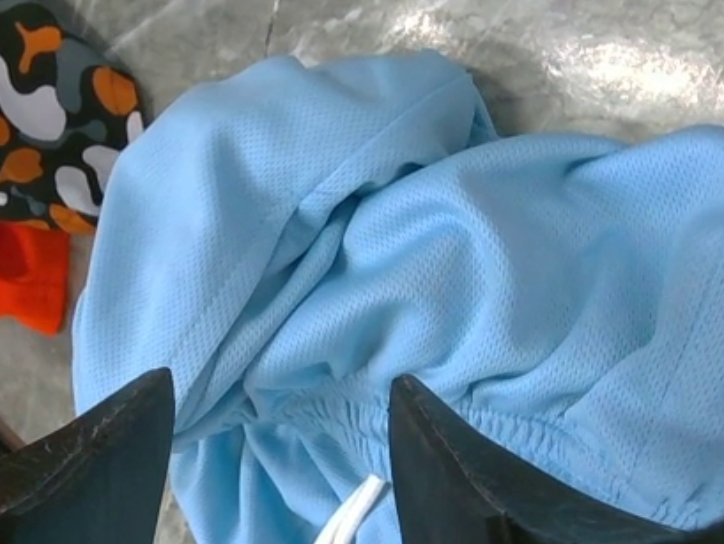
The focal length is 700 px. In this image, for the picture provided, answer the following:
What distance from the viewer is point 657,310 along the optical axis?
0.186 m

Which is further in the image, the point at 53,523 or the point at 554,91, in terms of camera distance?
the point at 554,91

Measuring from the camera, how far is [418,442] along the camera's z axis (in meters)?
0.105

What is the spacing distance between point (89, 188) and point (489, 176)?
209mm

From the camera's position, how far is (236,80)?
0.741 ft

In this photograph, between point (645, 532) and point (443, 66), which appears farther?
point (443, 66)

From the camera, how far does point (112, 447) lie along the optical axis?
0.324ft

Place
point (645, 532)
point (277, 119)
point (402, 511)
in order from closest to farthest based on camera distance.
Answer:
point (645, 532), point (402, 511), point (277, 119)

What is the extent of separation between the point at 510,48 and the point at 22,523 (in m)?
0.218

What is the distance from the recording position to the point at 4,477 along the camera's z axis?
8.2 cm

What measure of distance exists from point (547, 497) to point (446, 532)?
0.013m

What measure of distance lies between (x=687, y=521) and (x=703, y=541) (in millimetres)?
162

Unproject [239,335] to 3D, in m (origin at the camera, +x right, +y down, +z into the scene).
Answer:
(-0.037, 0.019, 0.205)

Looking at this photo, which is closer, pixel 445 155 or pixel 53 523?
pixel 53 523

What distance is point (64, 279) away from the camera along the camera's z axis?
386 mm

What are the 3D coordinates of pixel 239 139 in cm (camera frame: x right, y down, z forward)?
(-3.7, -4.0, 20.8)

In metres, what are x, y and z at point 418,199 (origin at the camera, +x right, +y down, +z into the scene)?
(0.016, -0.021, 0.202)

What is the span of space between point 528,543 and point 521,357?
135 millimetres

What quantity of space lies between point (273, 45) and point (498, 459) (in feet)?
0.806

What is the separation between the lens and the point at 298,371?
212 millimetres

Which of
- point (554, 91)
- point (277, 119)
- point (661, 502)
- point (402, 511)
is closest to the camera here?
point (402, 511)

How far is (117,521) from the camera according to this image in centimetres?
10.1

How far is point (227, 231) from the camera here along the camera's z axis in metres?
0.206
